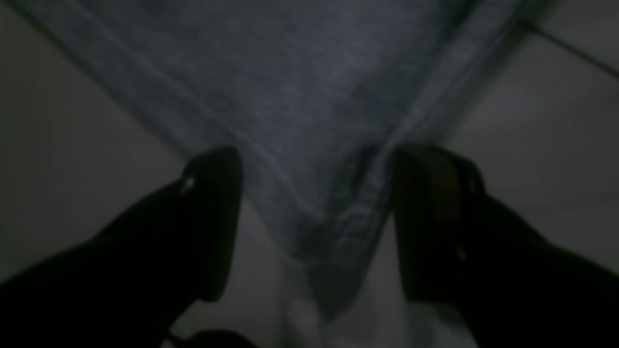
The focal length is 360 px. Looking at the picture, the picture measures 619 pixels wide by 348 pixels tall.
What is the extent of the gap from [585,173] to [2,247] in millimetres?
299

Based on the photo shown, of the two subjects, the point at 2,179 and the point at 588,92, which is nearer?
the point at 588,92

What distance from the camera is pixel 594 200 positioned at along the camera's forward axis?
0.088 m

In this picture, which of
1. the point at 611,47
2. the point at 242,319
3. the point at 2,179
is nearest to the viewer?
the point at 611,47

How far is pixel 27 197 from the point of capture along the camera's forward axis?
0.200 metres

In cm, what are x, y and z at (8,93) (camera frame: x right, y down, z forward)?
(-14.7, -4.0, 18.6)

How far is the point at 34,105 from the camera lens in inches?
7.02

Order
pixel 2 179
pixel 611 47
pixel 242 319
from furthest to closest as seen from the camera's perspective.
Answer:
pixel 2 179 > pixel 242 319 > pixel 611 47

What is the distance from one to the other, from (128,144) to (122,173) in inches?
0.54

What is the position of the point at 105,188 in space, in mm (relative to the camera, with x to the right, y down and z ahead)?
(-92, 7, 168)

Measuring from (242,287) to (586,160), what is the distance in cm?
12.5

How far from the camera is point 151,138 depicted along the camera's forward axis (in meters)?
0.150

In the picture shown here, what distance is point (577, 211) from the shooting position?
91mm

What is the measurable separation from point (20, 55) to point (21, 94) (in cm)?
1.8

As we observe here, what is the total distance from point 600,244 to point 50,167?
22.5 centimetres

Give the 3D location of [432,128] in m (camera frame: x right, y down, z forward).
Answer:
(0.036, -0.013, 0.106)

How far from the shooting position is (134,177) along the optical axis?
0.158 meters

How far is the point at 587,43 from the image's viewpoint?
0.084 metres

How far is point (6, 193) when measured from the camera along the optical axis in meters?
0.210

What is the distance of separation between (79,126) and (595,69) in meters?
0.190

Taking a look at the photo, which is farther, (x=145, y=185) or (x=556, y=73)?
(x=145, y=185)

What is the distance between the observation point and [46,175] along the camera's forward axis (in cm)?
18.7
